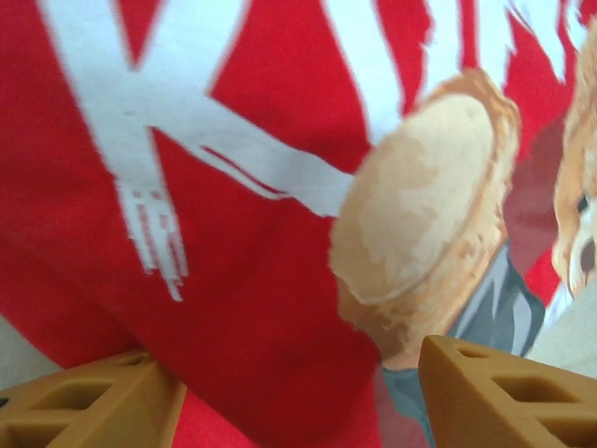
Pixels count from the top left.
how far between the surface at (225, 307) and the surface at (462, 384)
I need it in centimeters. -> 5.0
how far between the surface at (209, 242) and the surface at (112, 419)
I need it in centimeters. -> 3.5
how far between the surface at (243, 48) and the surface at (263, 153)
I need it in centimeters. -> 1.9
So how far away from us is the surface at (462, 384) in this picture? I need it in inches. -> 2.8
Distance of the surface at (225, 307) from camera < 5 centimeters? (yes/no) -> No.
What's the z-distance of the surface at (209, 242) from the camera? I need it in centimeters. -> 7.2
